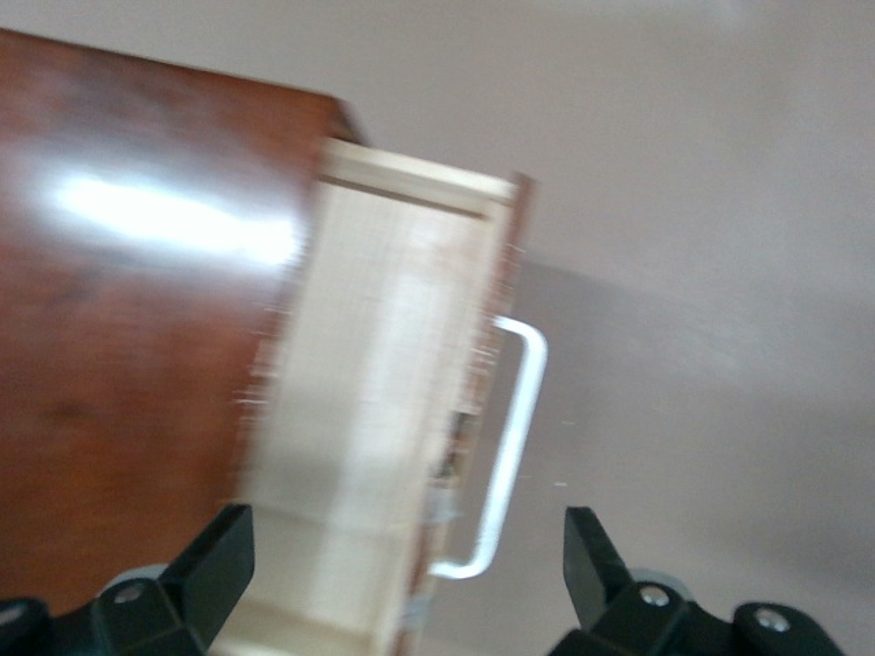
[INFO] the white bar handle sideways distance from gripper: 92mm right
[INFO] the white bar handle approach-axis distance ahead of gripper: 313mm
